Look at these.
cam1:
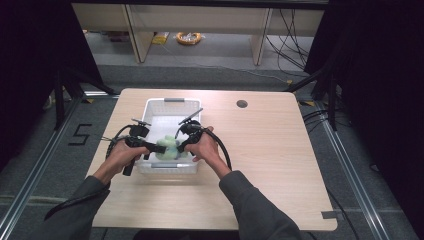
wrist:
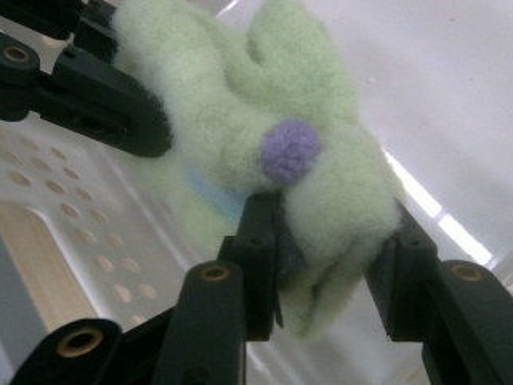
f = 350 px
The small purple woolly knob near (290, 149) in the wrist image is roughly 16 mm across.
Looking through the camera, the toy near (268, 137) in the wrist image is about 85 mm away.
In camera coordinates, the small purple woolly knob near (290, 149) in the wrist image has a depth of 85 mm.
